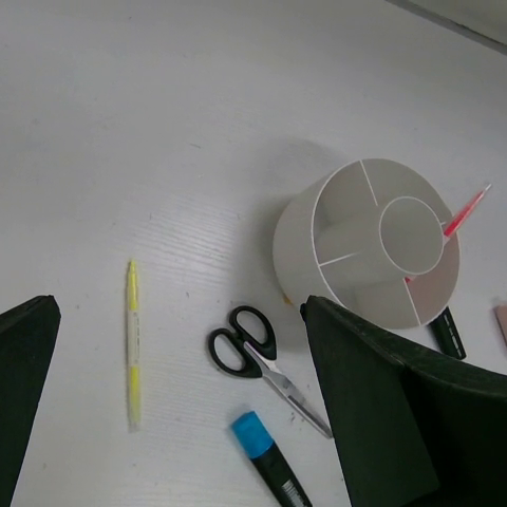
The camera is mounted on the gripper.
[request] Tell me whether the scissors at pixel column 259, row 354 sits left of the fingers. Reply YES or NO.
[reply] NO
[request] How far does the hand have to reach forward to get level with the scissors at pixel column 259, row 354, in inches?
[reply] 3.7
